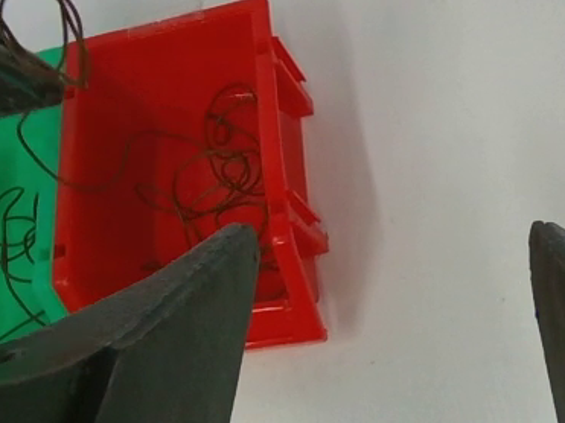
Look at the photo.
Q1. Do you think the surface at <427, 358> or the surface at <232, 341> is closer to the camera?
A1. The surface at <232, 341>.

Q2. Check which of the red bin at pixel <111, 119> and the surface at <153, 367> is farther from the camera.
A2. The red bin at pixel <111, 119>.

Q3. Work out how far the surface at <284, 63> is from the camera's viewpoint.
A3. 36.6 cm.

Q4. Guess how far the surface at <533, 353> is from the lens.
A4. 32.5 cm.

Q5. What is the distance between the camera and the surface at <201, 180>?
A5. 42.0 cm.

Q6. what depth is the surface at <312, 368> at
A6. 36.5 cm.

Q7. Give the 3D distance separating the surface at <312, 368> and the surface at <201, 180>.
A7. 13.5 cm.

